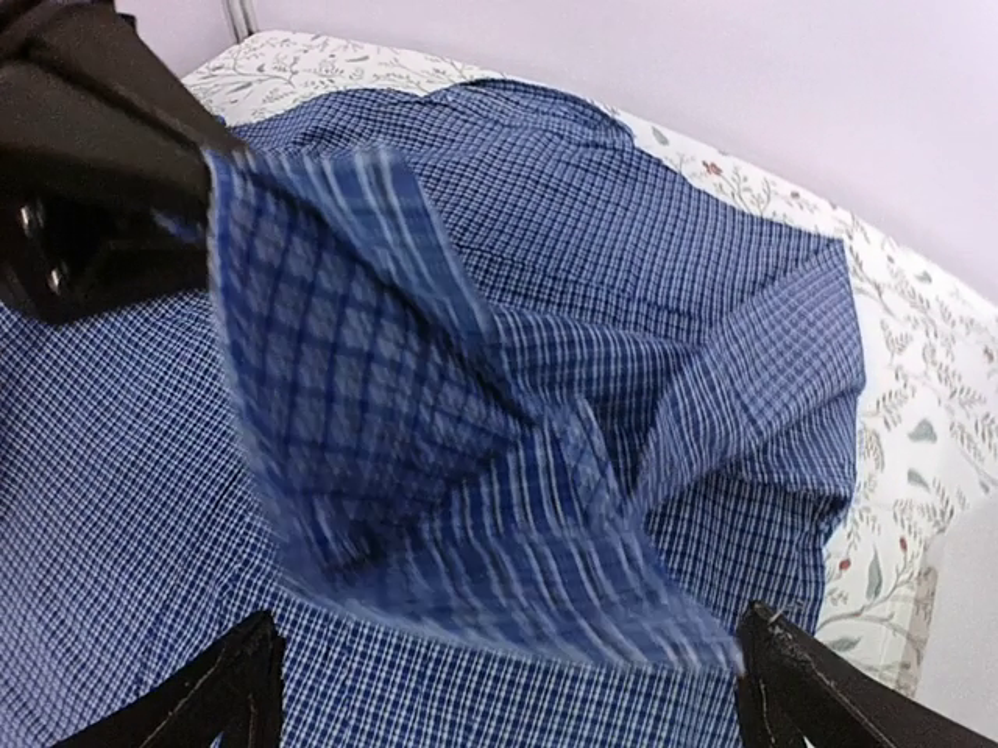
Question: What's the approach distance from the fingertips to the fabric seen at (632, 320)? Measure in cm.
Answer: ~23.8cm

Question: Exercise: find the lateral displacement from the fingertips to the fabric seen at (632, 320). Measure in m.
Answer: 0.079m right

